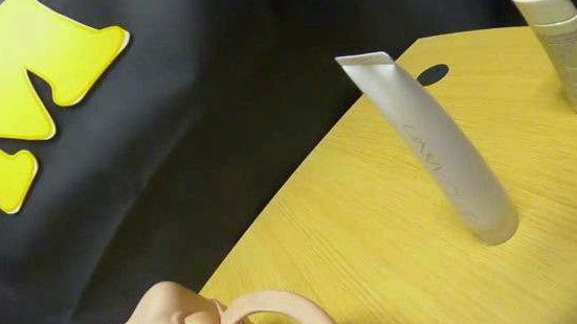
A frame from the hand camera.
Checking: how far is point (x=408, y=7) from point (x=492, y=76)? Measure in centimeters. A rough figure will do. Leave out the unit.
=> 24
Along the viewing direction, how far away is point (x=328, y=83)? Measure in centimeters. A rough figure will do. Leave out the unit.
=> 49
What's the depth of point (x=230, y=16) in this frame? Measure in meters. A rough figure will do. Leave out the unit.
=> 0.42
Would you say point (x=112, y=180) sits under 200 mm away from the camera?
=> no
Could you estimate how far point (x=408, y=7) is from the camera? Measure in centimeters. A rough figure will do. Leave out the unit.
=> 49
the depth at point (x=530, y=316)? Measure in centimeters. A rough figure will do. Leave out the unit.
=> 14
